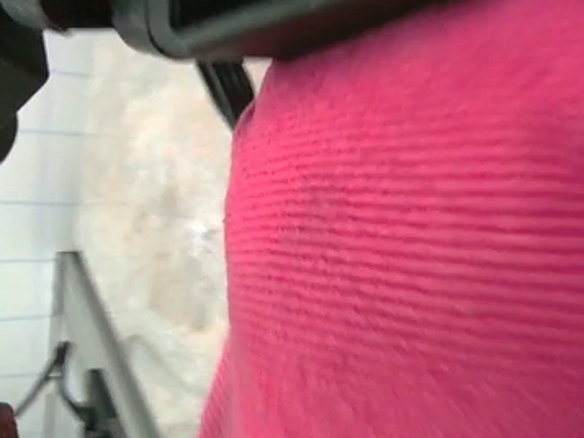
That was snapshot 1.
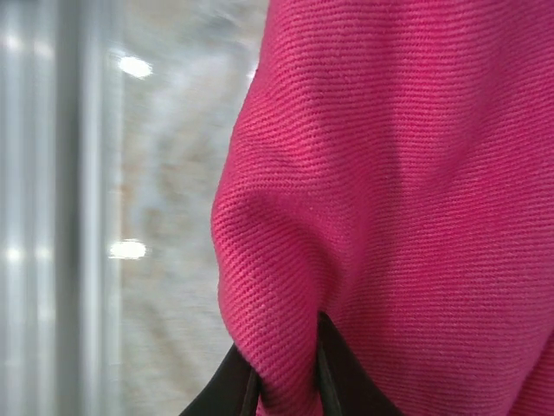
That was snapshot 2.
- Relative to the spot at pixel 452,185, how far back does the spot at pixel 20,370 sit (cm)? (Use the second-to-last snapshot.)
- 69 cm
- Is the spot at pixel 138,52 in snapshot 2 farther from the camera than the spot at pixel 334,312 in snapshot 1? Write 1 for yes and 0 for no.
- 1
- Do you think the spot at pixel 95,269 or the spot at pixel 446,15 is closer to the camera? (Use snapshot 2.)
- the spot at pixel 446,15
